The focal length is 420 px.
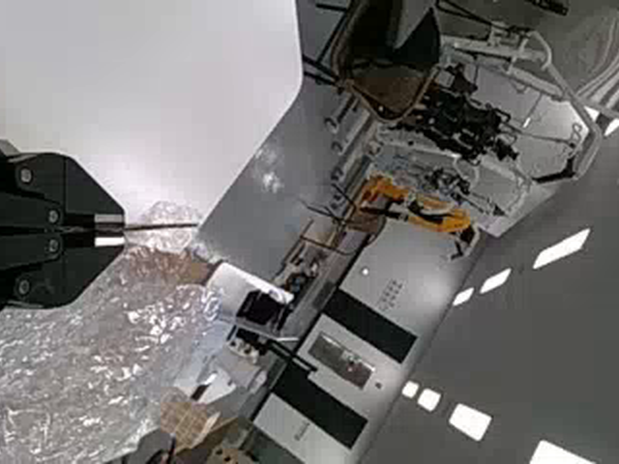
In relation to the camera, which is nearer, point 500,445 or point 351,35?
point 351,35

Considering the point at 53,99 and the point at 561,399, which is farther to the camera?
the point at 561,399

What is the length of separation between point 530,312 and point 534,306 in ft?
0.314

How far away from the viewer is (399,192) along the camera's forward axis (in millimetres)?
6741

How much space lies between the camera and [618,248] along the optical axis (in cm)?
407.6

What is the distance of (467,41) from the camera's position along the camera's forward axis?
3.100 m

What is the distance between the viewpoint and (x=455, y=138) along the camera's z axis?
3.092 meters

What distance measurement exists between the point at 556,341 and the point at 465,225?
8.380 feet

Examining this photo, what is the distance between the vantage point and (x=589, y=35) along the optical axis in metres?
3.827

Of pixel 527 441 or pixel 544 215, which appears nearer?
pixel 527 441

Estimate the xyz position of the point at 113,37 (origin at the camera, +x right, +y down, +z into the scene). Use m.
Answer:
(-0.168, -0.166, 0.347)

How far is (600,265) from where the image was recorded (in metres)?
4.205

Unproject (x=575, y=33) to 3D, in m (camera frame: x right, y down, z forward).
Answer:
(2.406, -1.802, 3.854)

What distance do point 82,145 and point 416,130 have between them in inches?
125.36

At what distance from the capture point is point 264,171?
2997mm

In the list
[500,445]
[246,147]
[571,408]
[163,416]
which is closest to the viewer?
[246,147]

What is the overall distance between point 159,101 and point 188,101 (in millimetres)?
45

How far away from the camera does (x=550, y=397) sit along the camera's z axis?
11.938ft

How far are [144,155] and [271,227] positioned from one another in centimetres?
332.3

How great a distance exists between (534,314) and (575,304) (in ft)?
2.784

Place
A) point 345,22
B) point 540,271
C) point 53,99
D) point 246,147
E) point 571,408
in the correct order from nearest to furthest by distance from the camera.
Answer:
1. point 53,99
2. point 246,147
3. point 345,22
4. point 571,408
5. point 540,271

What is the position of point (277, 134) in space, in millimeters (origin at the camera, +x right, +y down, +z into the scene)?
(-221, -667, 2845)

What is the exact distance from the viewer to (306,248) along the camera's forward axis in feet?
17.023
